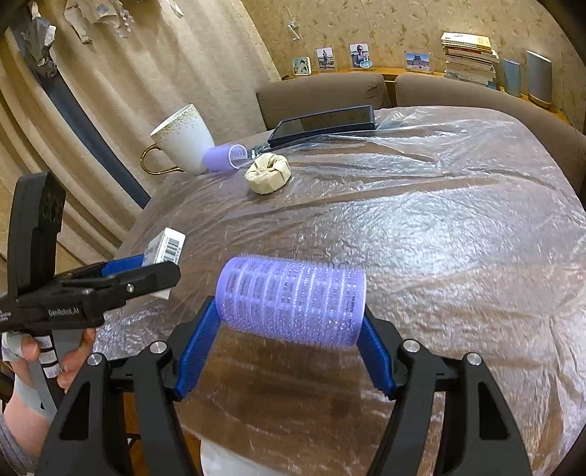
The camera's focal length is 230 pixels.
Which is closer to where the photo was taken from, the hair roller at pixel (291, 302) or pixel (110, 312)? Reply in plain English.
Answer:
The hair roller at pixel (291, 302) is nearer.
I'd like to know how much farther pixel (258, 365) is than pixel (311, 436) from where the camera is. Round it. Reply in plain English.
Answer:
Just about 4cm.
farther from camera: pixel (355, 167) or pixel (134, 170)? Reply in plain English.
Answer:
Pixel (134, 170) is farther.
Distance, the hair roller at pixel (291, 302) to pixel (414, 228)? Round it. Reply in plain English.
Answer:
Somewhere around 12cm.
